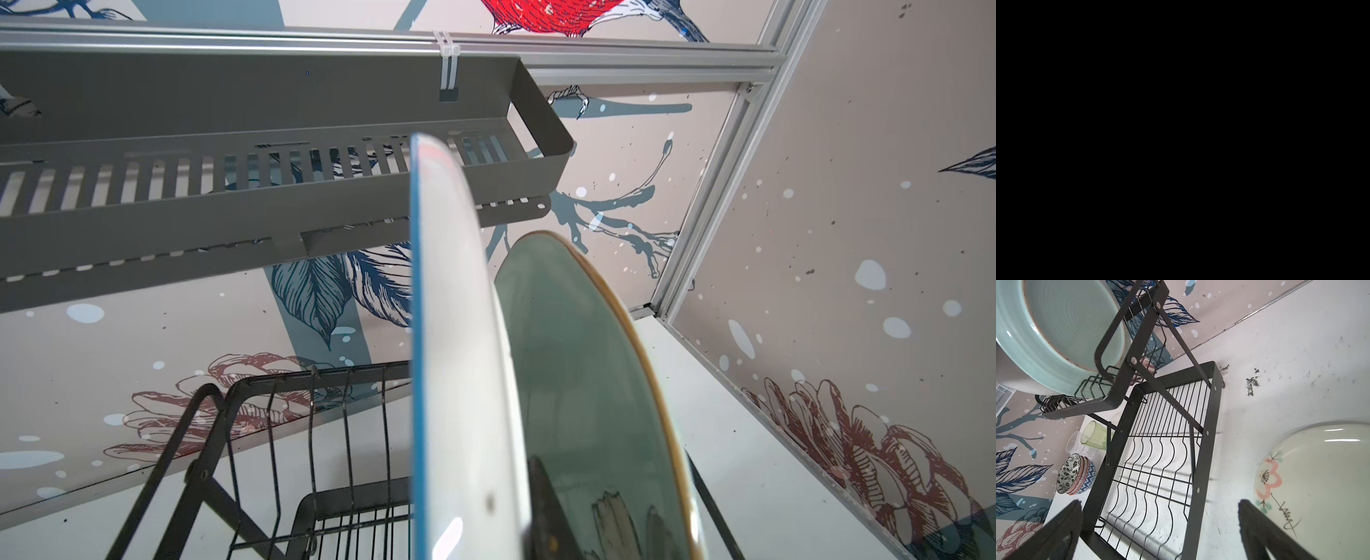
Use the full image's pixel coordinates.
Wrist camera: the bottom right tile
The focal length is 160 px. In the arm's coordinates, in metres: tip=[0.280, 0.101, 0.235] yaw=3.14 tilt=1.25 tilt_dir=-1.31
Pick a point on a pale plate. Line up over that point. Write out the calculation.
Pale plate: pixel (1325, 486)
Going straight down, the gripper lands at: (1253, 534)
Gap right in the image: about 0.105 m
Gap up in the image: about 0.041 m
Image right, in the arm's axes = (cos(yaw), sin(yaw)) = (cos(3.14), sin(3.14)) = (-1.000, 0.002)
Image up, in the arm's axes = (-sin(yaw), cos(yaw)) = (-0.002, -1.000)
Move = gap right * image right + gap up * image up = 0.105 * (-1.000, 0.002) + 0.041 * (-0.002, -1.000) = (-0.105, -0.041) m
Goal = tip + move = (0.280, 0.101) + (-0.105, -0.041) = (0.175, 0.060) m
Length of the move = sqrt((-0.105)^2 + (-0.041)^2) = 0.113 m
Already lined up (within 0.02 m)? 0.113 >= 0.02, so no
